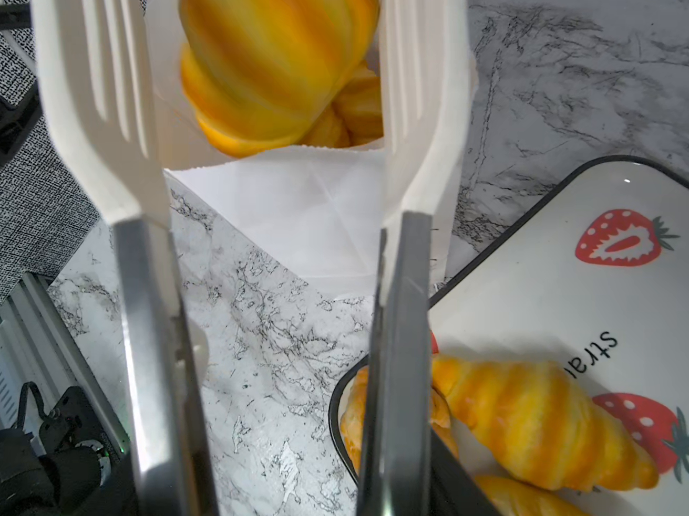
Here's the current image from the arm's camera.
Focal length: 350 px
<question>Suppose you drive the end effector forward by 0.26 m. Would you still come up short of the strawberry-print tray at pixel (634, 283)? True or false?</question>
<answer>False.</answer>
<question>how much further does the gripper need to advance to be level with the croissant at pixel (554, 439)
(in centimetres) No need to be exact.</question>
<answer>About 9 cm.</answer>
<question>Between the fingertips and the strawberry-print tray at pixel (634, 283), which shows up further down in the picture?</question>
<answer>The fingertips are further down in the picture.</answer>
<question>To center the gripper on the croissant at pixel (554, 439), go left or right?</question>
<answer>Right, as far as I can tell.</answer>
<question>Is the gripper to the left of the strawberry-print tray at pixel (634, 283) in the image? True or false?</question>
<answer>True.</answer>
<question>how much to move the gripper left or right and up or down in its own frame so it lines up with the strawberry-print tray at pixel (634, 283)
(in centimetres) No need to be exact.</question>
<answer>You'd move 27 cm to the right and 9 cm down.</answer>
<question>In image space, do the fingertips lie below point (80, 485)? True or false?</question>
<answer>False.</answer>
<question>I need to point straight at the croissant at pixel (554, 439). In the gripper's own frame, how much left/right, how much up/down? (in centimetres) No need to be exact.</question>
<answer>To line the gripper up with the croissant at pixel (554, 439) in its own frame, it should move 17 cm to the right and 14 cm down.</answer>
